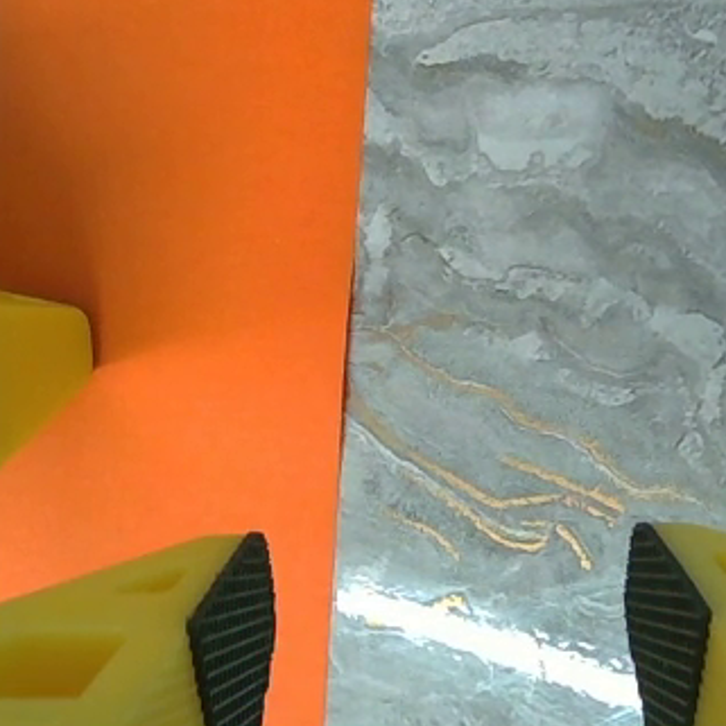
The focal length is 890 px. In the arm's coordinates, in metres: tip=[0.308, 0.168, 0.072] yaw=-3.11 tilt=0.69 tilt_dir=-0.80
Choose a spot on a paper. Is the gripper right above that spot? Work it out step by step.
Paper: pixel (177, 145)
Spot straight below the gripper: (624, 464)
Gap right in the picture ≈ -0.086 m
Gap up in the picture ≈ 0.059 m
Picture right, in the arm's axes = (cos(yaw), sin(yaw)) = (cos(-3.11), sin(-3.11)) = (-1.000, -0.032)
Picture up, in the arm's axes = (-sin(yaw), cos(yaw)) = (0.032, -1.000)
Move = gap right × picture right + gap up × picture up = -0.086 × (-1.000, -0.032) + 0.059 × (0.032, -1.000) = (0.088, -0.056) m
Goal = tip + move = (0.308, 0.168) + (0.088, -0.056) = (0.396, 0.112) m
Distance to move = √(0.088² + (-0.056)²) = 0.104 m
Lined up (within 0.02 m)? 0.104 ≥ 0.02, so no
